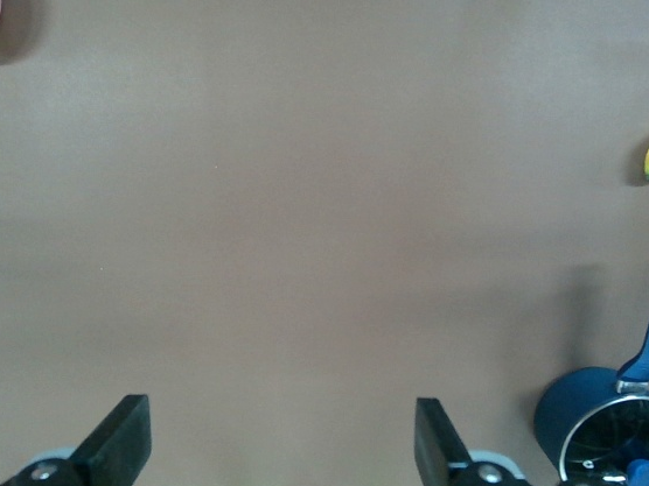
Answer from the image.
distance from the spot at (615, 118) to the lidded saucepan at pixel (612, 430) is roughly 39 cm
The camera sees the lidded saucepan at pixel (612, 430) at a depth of 57 cm.
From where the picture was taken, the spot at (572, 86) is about 54 cm away.
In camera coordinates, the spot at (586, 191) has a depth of 57 cm.
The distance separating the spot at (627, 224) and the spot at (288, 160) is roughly 44 cm.
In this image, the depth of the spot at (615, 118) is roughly 55 cm.
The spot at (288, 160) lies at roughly 55 cm from the camera.
